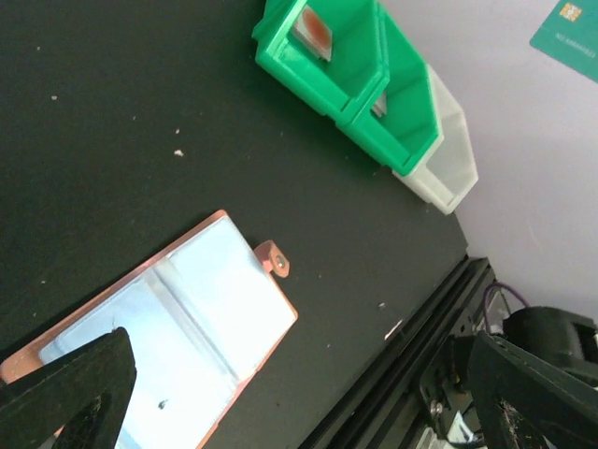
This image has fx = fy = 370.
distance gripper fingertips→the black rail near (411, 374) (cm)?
The black rail near (411, 374) is 33 centimetres away.

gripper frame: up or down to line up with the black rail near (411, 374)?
It's down in the gripper's frame.

